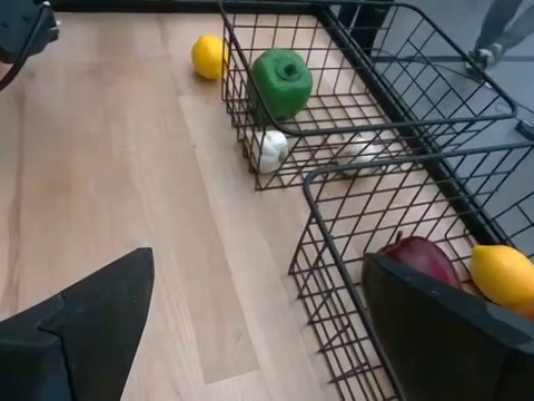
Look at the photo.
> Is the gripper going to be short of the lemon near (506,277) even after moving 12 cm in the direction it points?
Yes.
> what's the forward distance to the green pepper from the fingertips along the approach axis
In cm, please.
About 35.9 cm.
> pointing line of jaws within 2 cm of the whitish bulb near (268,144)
No.
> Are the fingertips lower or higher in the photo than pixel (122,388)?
Higher.
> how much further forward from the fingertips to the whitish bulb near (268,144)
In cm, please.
About 29.8 cm.
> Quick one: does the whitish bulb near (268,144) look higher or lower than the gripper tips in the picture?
Higher.
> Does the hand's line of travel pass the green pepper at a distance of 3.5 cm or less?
No.
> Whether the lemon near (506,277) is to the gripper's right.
Yes.
